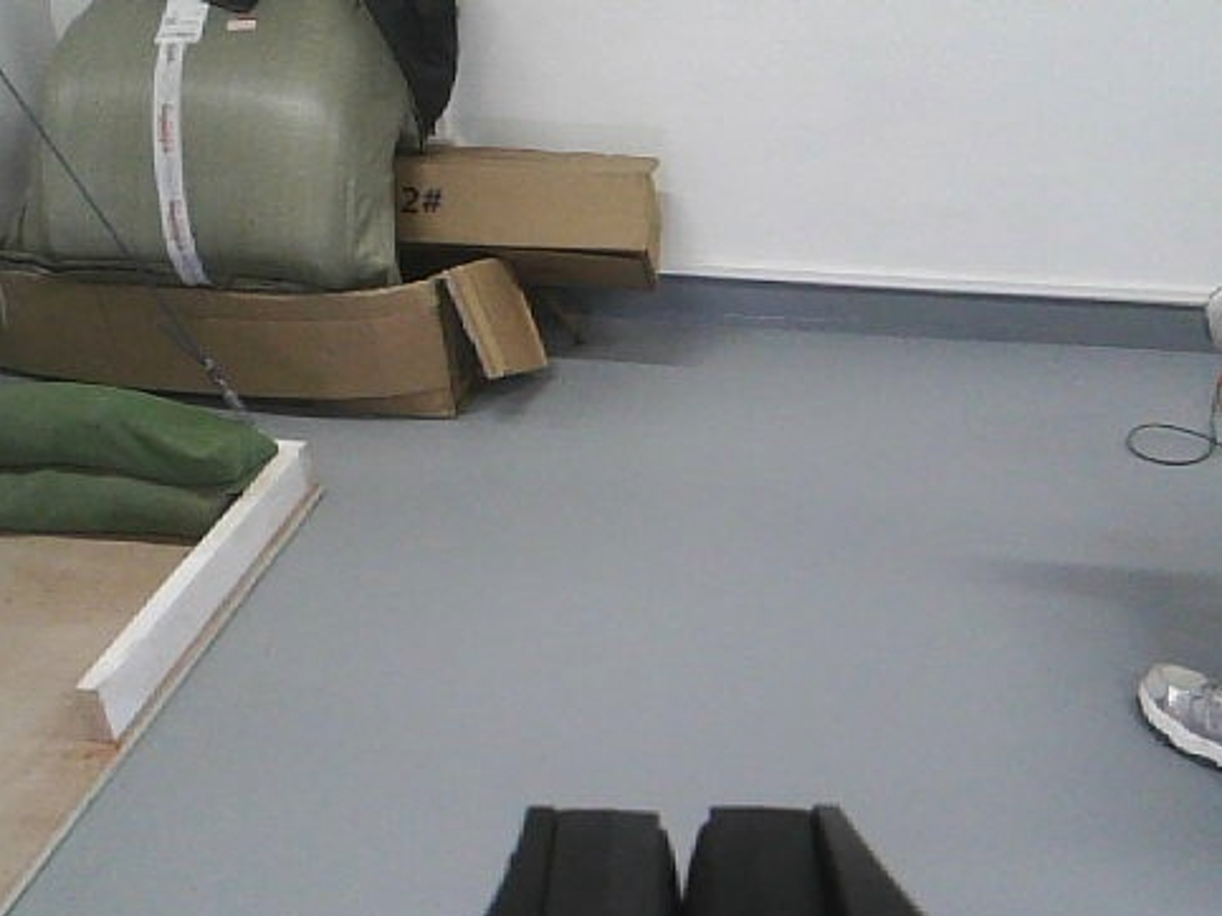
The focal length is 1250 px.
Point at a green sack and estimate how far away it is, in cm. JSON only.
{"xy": [21, 423], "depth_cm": 186.7}
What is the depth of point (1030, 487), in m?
2.16
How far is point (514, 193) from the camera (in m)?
2.41
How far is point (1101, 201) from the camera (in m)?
2.54
